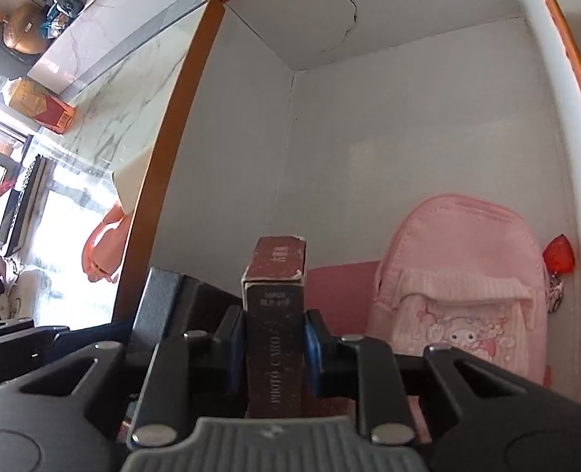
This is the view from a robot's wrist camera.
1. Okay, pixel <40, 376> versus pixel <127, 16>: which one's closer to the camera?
pixel <40, 376>
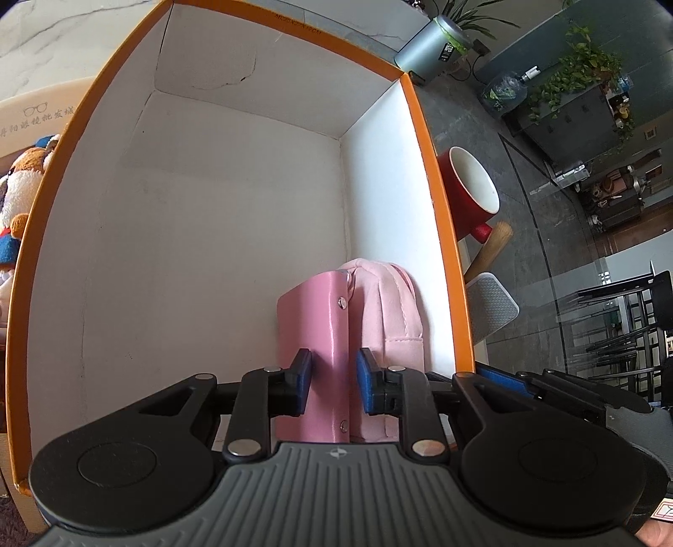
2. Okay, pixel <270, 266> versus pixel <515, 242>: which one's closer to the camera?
pixel <270, 266>
